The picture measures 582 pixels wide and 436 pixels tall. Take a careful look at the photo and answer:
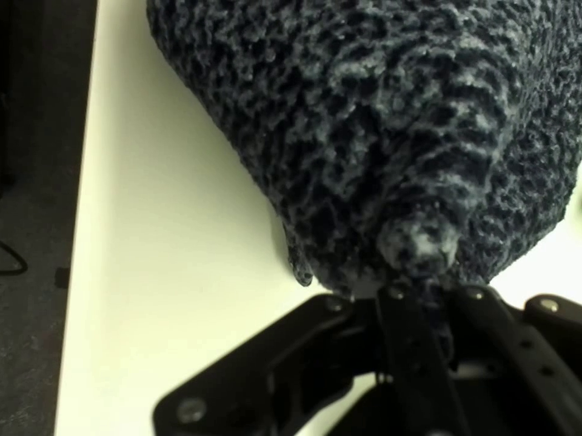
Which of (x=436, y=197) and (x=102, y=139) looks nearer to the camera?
(x=436, y=197)

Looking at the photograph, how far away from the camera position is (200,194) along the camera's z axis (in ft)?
1.185

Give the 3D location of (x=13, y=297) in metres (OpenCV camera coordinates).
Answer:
(-0.633, 0.182, 1.072)

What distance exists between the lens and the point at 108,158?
1.116 feet

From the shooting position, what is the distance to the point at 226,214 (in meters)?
0.370

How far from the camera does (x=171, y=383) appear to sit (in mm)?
387

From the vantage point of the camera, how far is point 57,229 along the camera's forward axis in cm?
107.6

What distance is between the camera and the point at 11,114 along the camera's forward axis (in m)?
1.013

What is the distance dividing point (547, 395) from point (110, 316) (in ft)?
1.137

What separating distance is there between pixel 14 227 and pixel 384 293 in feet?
3.702

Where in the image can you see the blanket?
(372, 134)

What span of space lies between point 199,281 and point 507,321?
0.303 meters

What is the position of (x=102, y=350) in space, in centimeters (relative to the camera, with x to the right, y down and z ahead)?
(-14.9, 10.6, 36.7)

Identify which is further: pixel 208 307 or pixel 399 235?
pixel 208 307

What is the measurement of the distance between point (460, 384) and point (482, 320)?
0.022 metres

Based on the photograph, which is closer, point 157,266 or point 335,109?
point 335,109

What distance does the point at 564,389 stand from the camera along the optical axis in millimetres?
79

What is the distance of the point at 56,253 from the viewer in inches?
42.63
